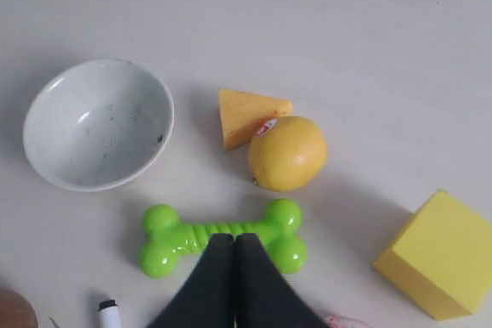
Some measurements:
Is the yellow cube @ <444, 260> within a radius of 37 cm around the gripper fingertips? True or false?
true

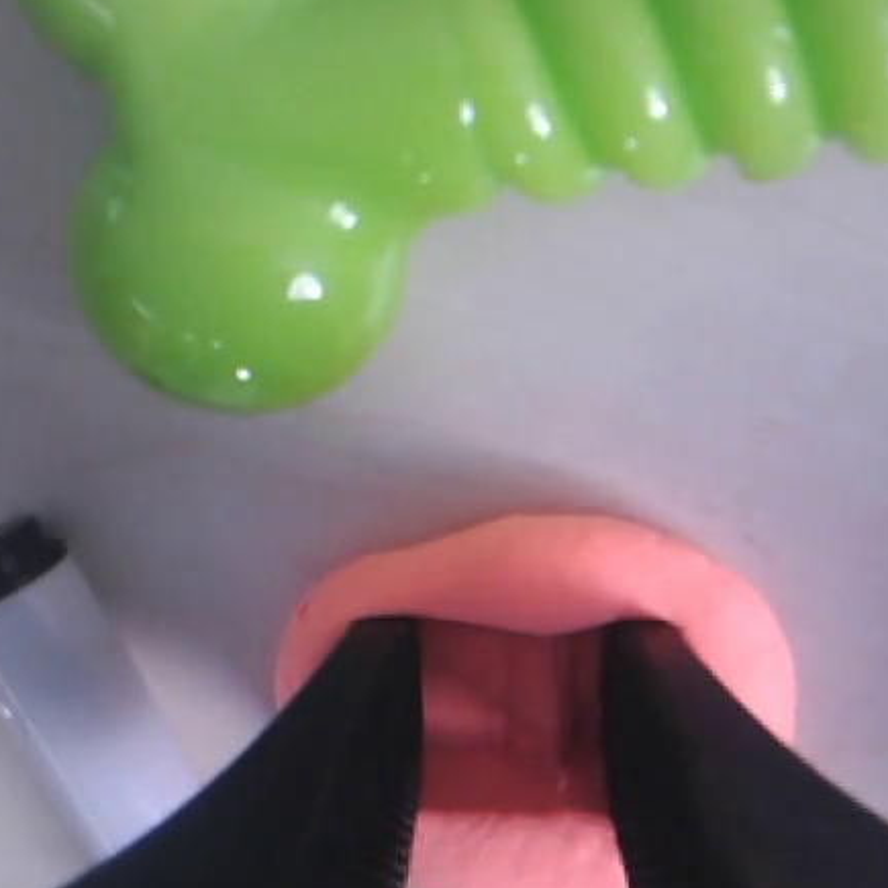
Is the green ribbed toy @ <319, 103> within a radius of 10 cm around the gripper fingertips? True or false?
true

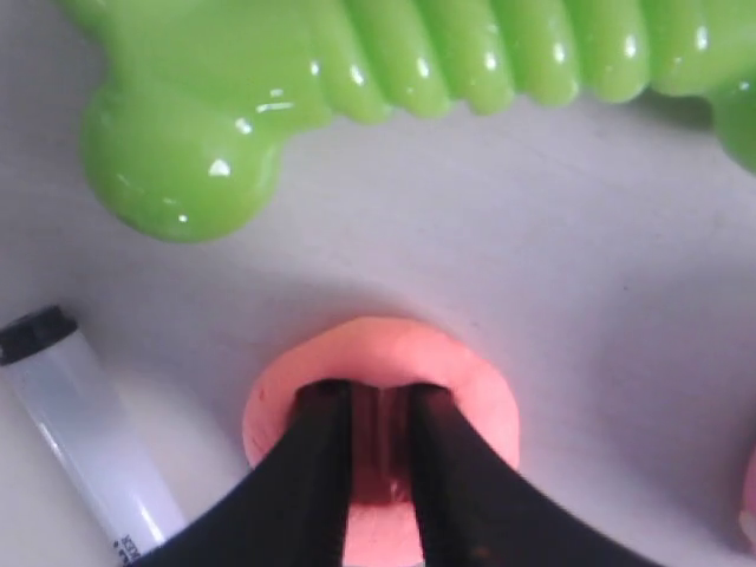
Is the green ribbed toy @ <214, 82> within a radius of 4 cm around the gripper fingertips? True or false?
false

